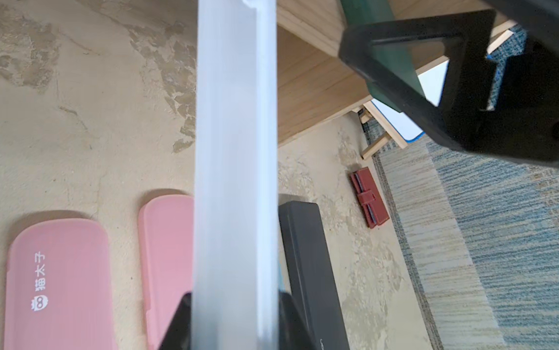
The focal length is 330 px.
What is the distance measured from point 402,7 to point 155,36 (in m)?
0.31

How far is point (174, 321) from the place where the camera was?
8.2 cm

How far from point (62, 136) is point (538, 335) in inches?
31.65

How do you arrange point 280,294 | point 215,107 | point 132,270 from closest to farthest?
point 215,107, point 280,294, point 132,270

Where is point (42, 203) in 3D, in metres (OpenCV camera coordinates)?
(-0.206, 0.023, 0.269)

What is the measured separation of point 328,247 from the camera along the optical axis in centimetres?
56.0

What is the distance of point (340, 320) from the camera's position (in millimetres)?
491

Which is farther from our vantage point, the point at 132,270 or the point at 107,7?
the point at 107,7

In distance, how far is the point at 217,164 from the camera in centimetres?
6.5

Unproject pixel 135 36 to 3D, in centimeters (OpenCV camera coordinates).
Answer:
(-18.8, -16.8, 39.0)

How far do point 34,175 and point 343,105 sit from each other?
0.34m

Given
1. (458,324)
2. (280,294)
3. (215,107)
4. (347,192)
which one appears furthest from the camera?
(458,324)

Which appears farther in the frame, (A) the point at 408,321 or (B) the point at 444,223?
(B) the point at 444,223

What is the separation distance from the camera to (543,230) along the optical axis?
67.2cm

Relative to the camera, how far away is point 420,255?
81.0 cm

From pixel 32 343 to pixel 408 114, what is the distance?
293 mm

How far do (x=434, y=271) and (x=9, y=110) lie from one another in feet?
2.65

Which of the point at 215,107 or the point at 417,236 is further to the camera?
the point at 417,236

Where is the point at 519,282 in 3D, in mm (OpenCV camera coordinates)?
(428, 173, 693)

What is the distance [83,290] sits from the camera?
272mm

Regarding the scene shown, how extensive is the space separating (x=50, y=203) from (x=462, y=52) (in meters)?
0.32

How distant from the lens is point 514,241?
0.70 meters

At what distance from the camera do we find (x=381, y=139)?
0.76 metres
